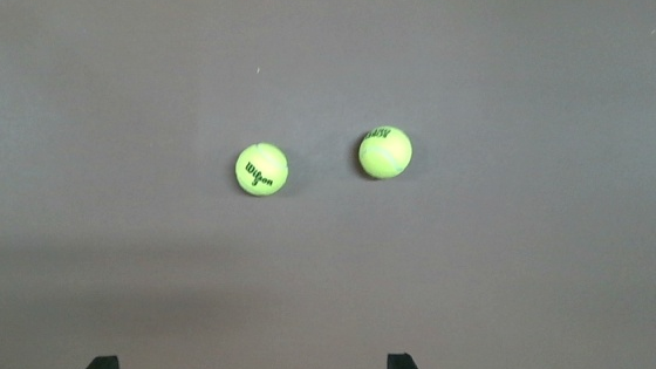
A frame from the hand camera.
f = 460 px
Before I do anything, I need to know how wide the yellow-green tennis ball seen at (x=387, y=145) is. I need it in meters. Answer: 0.067 m
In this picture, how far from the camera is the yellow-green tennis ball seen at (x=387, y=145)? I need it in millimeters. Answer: 576 mm
